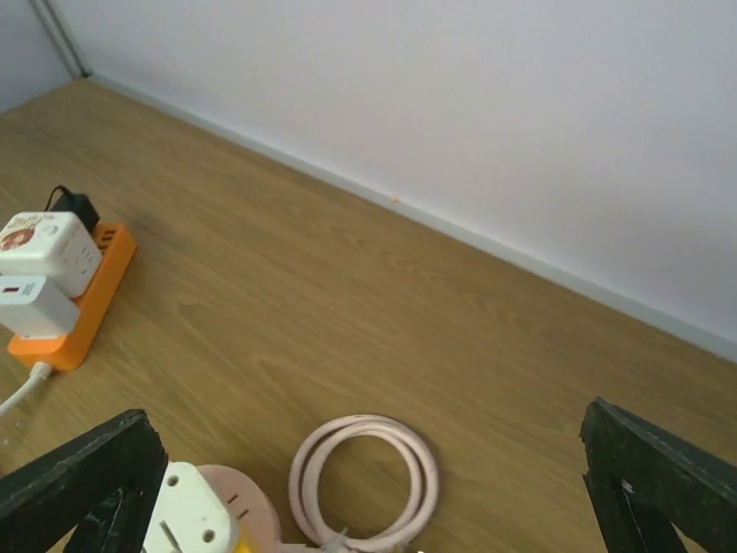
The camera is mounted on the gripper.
Q: What's the depth of pixel (306, 506) in this frame?
[A] 14.3 centimeters [B] 31.0 centimeters [C] 45.7 centimeters [D] 21.1 centimeters
A: B
Q: Out of pixel (542, 273) and pixel (709, 27), which is closer in?
[A] pixel (709, 27) [B] pixel (542, 273)
A: A
Q: Looking at this photo, what's the depth of pixel (563, 118)?
[A] 35.2 centimeters [B] 17.6 centimeters [C] 8.8 centimeters [D] 70.4 centimeters
A: A
Q: Say the depth of pixel (592, 142).
[A] 16.5 centimeters [B] 74.9 centimeters [C] 35.1 centimeters
A: C
Q: What's the z-distance of pixel (109, 292) from the camera?
[A] 15.8 centimeters [B] 26.4 centimeters [C] 44.1 centimeters [D] 73.6 centimeters
A: C
